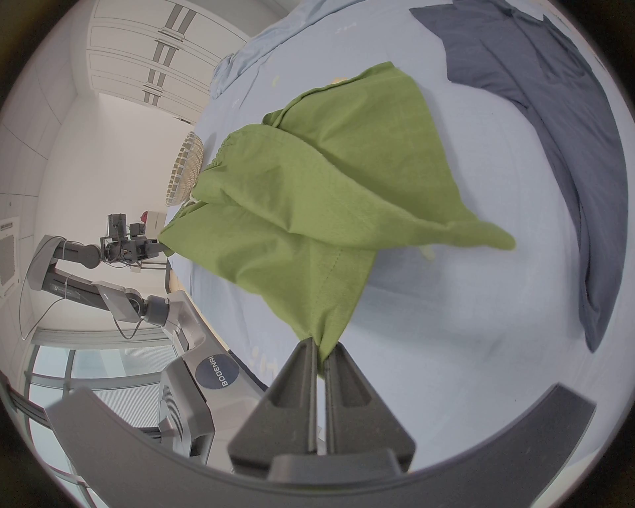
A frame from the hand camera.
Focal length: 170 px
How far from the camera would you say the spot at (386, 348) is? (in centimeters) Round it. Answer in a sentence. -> The spot at (386, 348) lies at roughly 12 centimeters from the camera.
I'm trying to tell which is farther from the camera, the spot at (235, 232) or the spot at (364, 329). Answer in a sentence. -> Given the spot at (235, 232) and the spot at (364, 329), the farther one from the lens is the spot at (235, 232).
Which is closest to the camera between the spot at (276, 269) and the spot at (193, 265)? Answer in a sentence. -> Comparing the spot at (276, 269) with the spot at (193, 265), the nearer to the camera is the spot at (276, 269).
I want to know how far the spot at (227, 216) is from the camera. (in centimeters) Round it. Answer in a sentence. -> Judging by eye, the spot at (227, 216) is 23 centimeters from the camera.
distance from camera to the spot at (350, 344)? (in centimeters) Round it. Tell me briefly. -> The spot at (350, 344) sits 13 centimeters from the camera.
